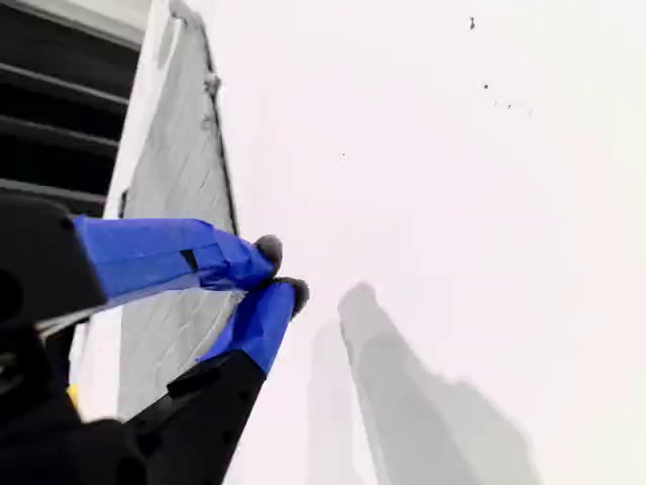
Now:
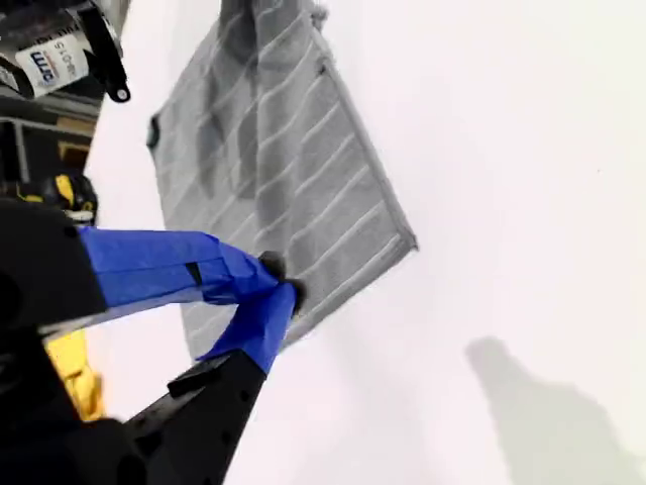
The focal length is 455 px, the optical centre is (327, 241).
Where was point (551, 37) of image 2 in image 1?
[319, 52]
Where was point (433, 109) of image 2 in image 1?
[257, 134]
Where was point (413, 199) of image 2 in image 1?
[243, 221]
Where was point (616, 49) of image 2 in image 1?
[353, 51]
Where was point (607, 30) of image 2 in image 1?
[349, 36]
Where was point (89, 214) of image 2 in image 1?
hidden
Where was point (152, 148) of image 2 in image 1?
[121, 210]
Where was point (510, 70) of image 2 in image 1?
[297, 88]
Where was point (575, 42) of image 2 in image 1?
[332, 53]
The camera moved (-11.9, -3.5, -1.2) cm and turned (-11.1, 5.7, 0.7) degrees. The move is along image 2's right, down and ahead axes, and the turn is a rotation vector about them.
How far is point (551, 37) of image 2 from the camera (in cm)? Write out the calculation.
Match in image 1: (319, 52)
Lens distortion: small
With the camera's turn undone = (319, 52) rotated by (11.1, -5.7, -0.7) degrees = (267, -64)
Shift in x = 267 - 551 = -284 px
Pixels from centre = 267 - 327 = -60 px
Depth = (focal length · move right - pixels from centre · move ahead) / shift = (455 · (-11.9) - (-60) · (-1.2)) / (-284) = (-5414.5 - 72) / (-284) = -5486.5 / (-284) = 19.3 cm
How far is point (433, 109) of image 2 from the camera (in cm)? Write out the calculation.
Match in image 1: (257, 134)
Lens distortion: small
With the camera's turn undone = (257, 134) rotated by (11.1, -5.7, -0.7) degrees = (201, 33)
Shift in x = 201 - 433 = -232 px
Pixels from centre = 201 - 327 = -126 px
Depth = (focal length · move right - pixels from centre · move ahead) / shift = (455 · (-11.9) - (-126) · (-1.2)) / (-232) = (-5414.5 - 151.2) / (-232) = -5565.7 / (-232) = 24.0 cm
